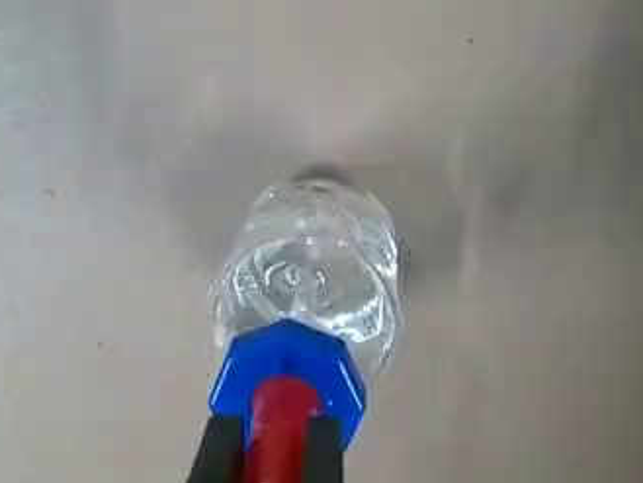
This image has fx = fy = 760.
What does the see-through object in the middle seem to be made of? It looks like clear plastic or glass.
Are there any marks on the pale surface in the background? Yes, it has a few small dark specks scattered on it.
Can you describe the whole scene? A clear, shiny object stands out against a plain pale surface with soft shadows around it. In front of it, a blue angular piece with a red part and dark parts on either side reaches in from the bottom edge. The picture is somewhat blurry.
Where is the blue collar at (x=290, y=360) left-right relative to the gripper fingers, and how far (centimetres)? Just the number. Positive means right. 0.2
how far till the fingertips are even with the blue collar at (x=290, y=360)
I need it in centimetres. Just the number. 1.9
